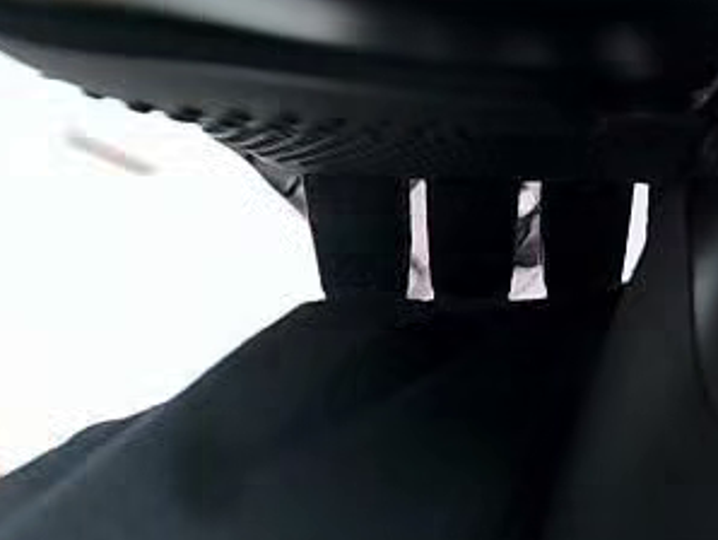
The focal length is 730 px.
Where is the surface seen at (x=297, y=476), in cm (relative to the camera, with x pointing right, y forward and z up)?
(-0.6, 8.0, -2.2)

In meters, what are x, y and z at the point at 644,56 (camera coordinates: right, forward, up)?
(0.022, 0.054, 0.016)

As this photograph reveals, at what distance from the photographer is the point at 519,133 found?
64 millimetres

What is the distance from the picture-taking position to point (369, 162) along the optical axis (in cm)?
7.8

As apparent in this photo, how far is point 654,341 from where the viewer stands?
0.06 metres

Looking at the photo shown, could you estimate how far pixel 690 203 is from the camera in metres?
0.06

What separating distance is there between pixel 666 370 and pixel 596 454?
12mm

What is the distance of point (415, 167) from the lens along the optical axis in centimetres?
7.7

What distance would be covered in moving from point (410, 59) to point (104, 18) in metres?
0.02

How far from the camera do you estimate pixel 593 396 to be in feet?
0.21

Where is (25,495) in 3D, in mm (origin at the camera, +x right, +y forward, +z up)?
(-40, 103, -29)

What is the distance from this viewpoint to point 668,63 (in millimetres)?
54

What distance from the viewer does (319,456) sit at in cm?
8.1

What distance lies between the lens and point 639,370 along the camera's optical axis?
5.9 cm
